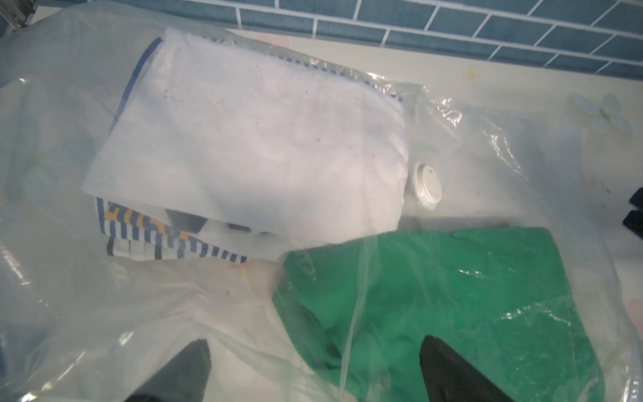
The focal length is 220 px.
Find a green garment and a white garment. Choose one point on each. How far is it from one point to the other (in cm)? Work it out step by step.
Green garment: pixel (474, 288), depth ~ 22.6 cm
White garment: pixel (262, 143), depth ~ 18.9 cm
Difference across the image ~ 24.1 cm
Depth difference = 22.6 - 18.9 = 3.7 cm
Distance = sqrt(difference across the image**2 + depth difference**2) = sqrt(24.1**2 + 3.7**2) = 24.4 cm
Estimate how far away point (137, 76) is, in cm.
19.4
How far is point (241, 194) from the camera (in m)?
0.180
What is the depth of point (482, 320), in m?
0.216
